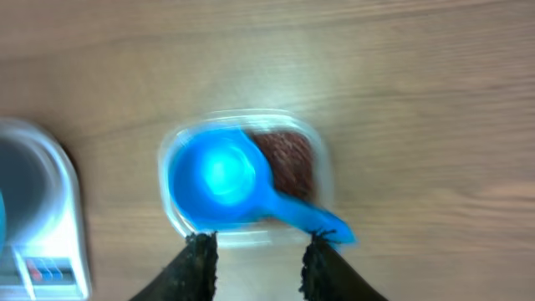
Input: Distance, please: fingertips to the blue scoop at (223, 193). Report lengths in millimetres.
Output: Estimated at 185 mm.
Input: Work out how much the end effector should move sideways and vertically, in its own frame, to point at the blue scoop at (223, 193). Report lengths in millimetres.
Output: The gripper should go 43 mm to the left and 84 mm down.
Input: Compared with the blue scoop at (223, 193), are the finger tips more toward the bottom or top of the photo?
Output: The finger tips are closer to the bottom edge than the blue scoop at (223, 193).
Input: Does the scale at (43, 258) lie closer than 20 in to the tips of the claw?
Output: yes
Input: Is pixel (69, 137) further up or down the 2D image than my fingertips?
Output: Pixel (69, 137) is further up in the 2D image.
